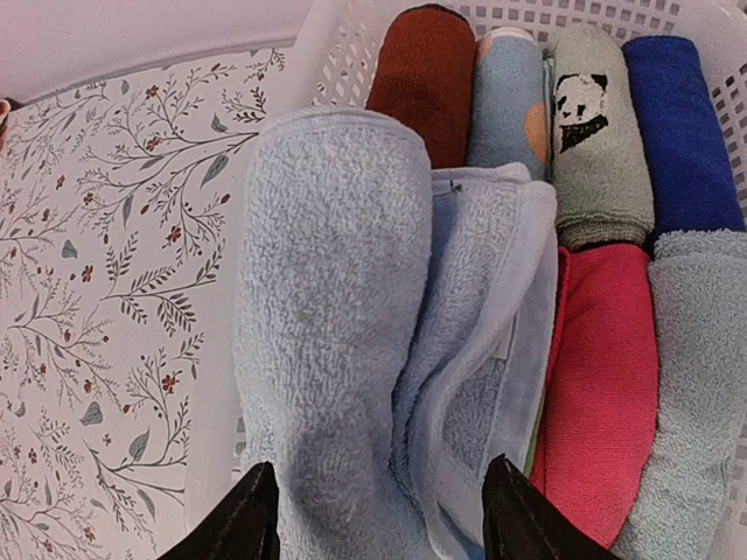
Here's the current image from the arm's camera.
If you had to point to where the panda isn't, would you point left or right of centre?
left
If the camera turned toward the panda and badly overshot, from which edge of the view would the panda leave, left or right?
left
